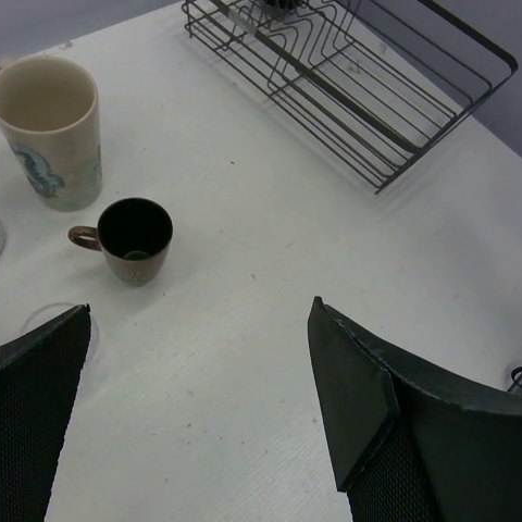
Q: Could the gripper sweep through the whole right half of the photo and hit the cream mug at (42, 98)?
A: no
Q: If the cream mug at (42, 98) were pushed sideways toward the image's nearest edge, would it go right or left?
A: left
